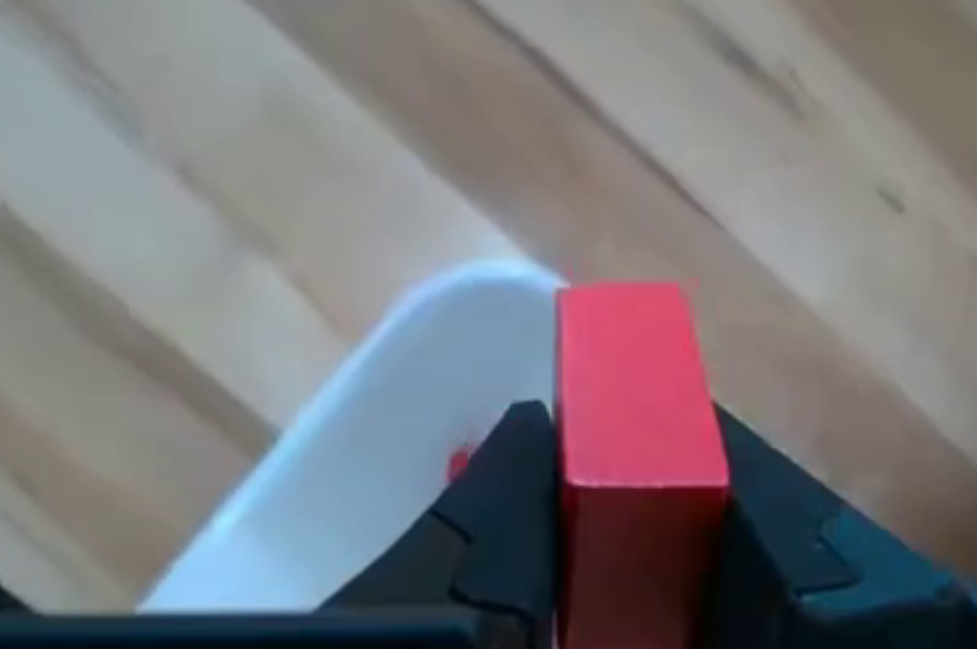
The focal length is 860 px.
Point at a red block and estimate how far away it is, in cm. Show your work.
Location: (629, 383)
Edge pixels: (559, 521), (723, 523)
Apparent span = sqrt((723 - 559)**2 + (523 - 521)**2) = 164 px
Actual span ~ 1.5 cm
Depth = focal length * actual span / apparent span = 860 * 1.5 / 164 = 7.9 cm
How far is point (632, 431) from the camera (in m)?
0.080
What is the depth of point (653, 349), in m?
0.090
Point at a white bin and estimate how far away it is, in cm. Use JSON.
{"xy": [370, 426], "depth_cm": 25.4}
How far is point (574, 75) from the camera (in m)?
0.240
